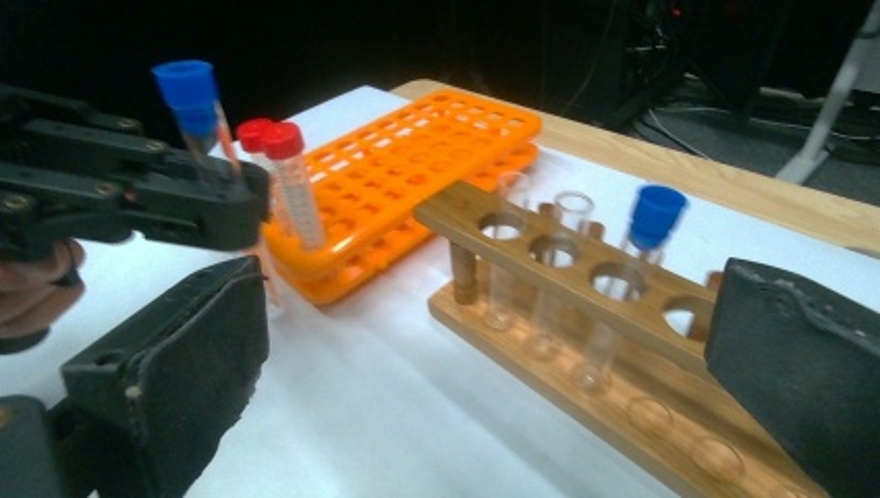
Physically, the blue cap at (661,202) is about 2 cm in length.
When the orange rack and the blue cap at (661,202) are compared by camera distance, the farther is the orange rack.
The distance from the camera to the red cap at (283,137) comes out to 22 cm.
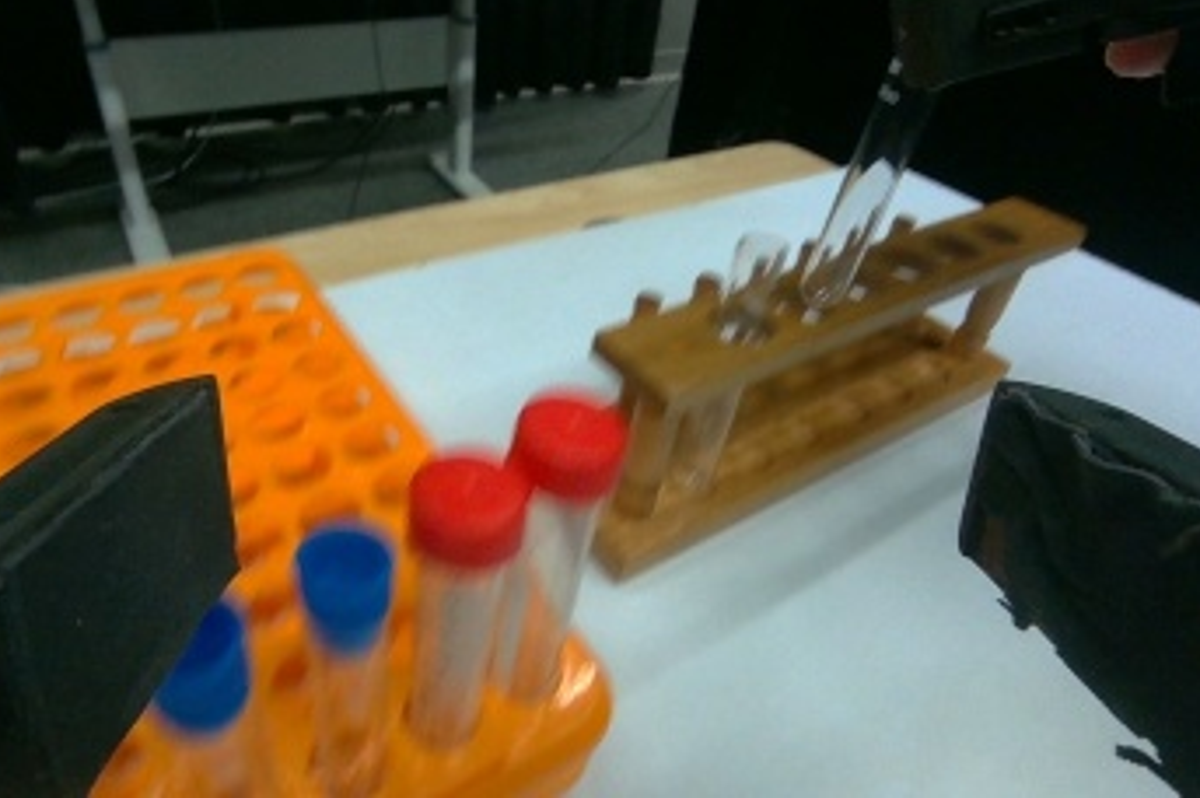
When the orange rack at (229,316) and the blue cap at (348,561) are compared by camera distance, the farther is the orange rack.
The distance from the camera to the wooden rack at (757,407) comes out to 32 cm.
